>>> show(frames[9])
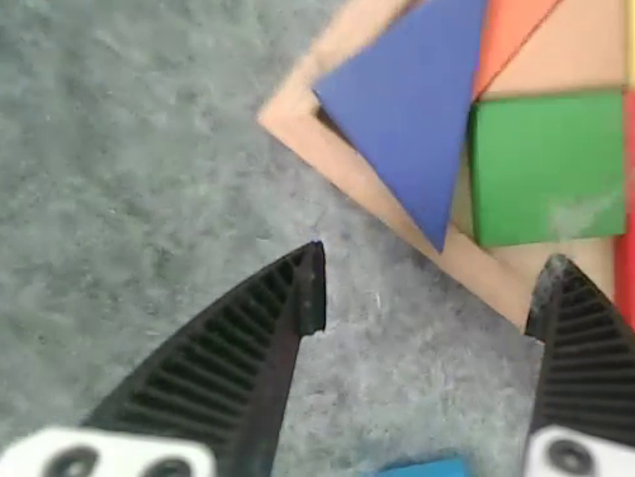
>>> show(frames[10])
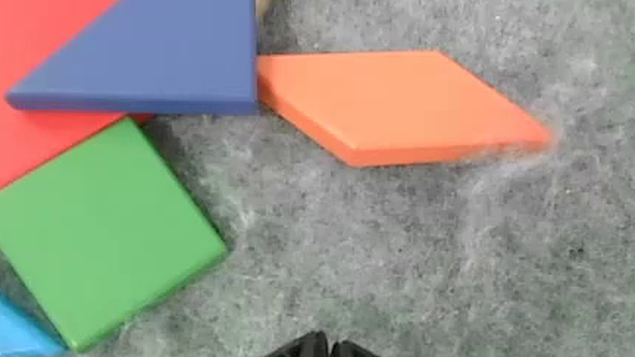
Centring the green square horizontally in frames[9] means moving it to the left.
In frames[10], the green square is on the left.
